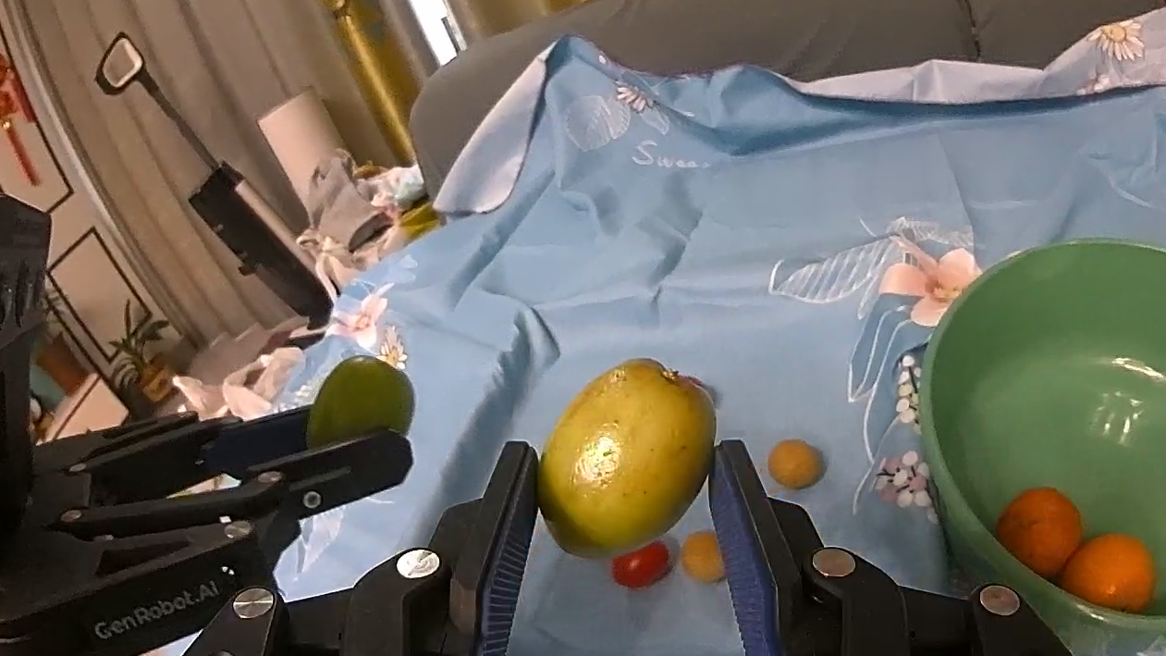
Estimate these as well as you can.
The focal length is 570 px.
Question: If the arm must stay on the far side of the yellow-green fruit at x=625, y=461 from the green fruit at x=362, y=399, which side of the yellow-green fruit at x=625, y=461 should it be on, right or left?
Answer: right

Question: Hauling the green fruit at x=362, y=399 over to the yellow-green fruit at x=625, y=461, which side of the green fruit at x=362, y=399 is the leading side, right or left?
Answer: right

